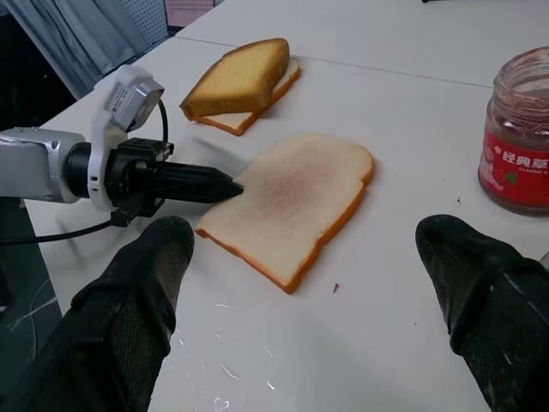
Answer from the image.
Which is farther out, pixel (x=270, y=398) or pixel (x=301, y=104)?
1) pixel (x=301, y=104)
2) pixel (x=270, y=398)

1

Compare the depth of pixel (x=298, y=58) and pixel (x=229, y=371). Which is farther?
1) pixel (x=229, y=371)
2) pixel (x=298, y=58)

2

Work out how far pixel (x=367, y=354) is from the camera's viewpoint.
1) 11 centimeters
2) 18 centimeters
3) 31 centimeters

2

Let me know the depth of pixel (x=475, y=242).
1) 8 centimeters
2) 4 centimeters

1

